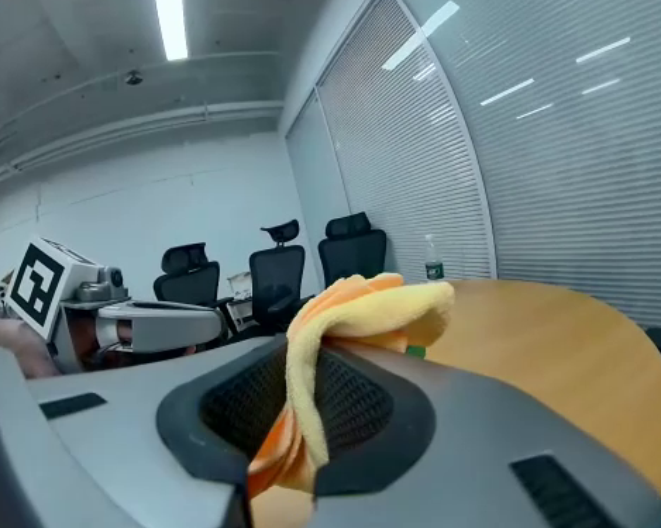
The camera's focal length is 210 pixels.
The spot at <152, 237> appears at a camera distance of 2.19 m.
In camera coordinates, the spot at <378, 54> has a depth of 0.95 m.
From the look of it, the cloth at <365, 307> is 0.10 m from the camera.
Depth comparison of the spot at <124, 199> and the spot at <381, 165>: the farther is the spot at <124, 199>.
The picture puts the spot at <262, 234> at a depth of 2.70 m.
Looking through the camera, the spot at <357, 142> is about 1.46 m away.
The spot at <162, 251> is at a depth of 2.26 m.
